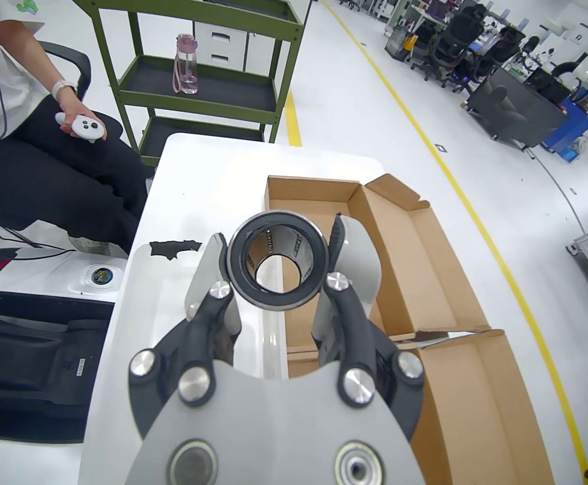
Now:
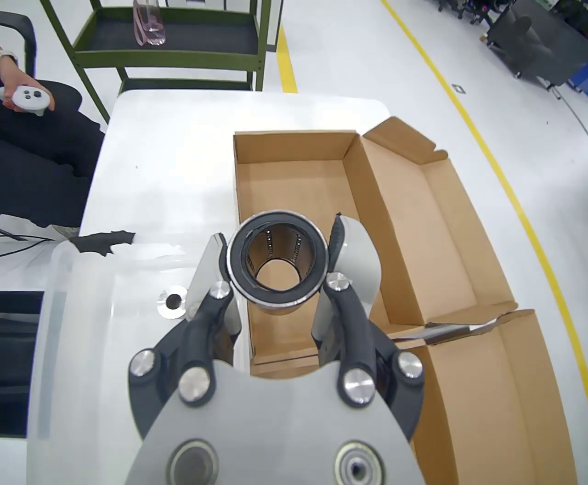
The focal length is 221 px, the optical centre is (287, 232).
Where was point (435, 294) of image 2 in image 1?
[422, 311]
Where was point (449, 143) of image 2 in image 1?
[432, 193]
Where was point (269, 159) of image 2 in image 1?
[290, 197]
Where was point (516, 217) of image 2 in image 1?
[495, 262]
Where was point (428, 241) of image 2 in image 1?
[416, 271]
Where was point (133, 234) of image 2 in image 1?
[197, 245]
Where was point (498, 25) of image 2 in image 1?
[477, 93]
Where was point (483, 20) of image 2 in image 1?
[464, 89]
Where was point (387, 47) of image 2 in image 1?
[379, 109]
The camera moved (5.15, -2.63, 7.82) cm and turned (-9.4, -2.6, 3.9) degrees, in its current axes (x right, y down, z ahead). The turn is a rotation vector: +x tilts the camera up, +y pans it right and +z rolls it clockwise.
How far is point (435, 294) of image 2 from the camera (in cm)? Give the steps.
In image 1: (422, 311)
Lens distortion: too large to triangulate
Estimated depth ~ 29.5 cm
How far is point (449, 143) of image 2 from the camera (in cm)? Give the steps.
In image 1: (432, 193)
Lens distortion: too large to triangulate
Estimated depth ~ 138.5 cm
